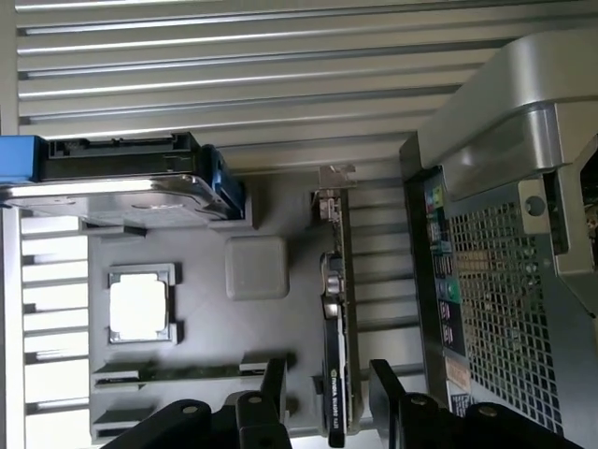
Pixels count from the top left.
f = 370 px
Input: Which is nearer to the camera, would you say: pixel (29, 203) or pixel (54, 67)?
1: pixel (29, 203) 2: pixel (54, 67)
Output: 1
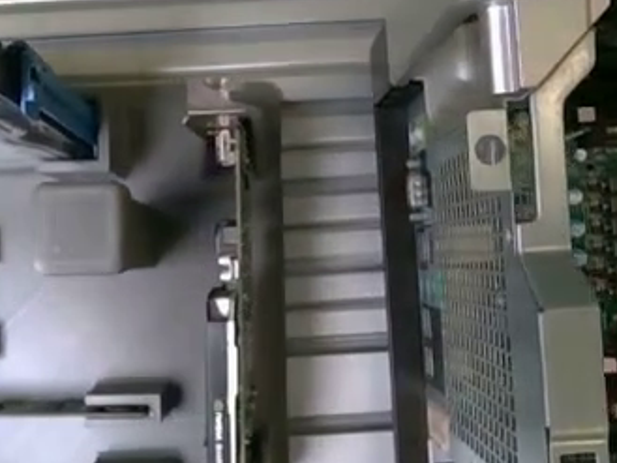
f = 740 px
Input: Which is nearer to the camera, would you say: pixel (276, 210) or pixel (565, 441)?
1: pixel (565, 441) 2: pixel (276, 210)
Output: 1
